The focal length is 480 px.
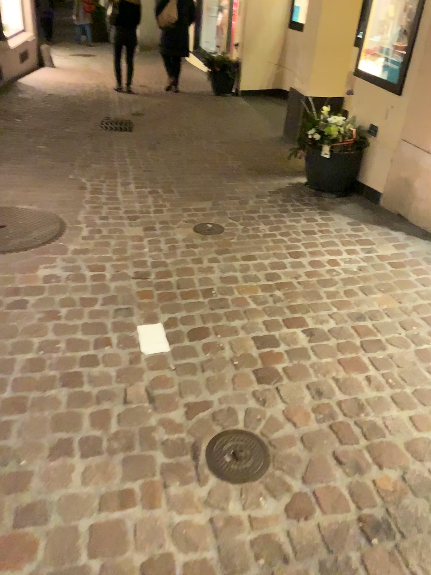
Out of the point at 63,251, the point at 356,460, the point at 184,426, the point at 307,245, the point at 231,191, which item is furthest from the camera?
the point at 231,191

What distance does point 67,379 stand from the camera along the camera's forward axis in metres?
1.77

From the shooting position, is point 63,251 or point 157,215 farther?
point 157,215

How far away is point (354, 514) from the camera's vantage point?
1.34 meters

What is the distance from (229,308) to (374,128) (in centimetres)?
207

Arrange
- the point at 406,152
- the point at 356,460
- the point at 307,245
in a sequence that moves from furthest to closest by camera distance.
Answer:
the point at 406,152 → the point at 307,245 → the point at 356,460

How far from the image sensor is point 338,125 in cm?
359

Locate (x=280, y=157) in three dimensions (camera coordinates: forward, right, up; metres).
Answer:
(4.78, 0.66, 1.25)

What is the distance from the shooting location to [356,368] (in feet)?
6.21

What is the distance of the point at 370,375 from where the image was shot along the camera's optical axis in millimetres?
1854

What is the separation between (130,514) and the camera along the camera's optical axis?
4.34 feet

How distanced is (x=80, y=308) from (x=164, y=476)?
1008 millimetres

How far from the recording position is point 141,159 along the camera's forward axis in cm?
445

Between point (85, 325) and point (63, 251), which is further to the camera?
point (63, 251)

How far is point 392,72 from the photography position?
10.7 ft

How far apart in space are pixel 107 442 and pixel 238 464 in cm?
42

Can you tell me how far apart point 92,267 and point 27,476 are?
1.33m

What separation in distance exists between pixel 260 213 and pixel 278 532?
2.40 meters

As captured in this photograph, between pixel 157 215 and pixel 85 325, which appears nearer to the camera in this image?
pixel 85 325

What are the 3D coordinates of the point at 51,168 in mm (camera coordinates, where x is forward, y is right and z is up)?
(4027, -1381, 955)

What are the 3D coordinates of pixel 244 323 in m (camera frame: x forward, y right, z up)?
(2.15, 0.14, -0.19)

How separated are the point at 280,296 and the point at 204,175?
207 centimetres

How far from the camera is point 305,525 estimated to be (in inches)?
51.4
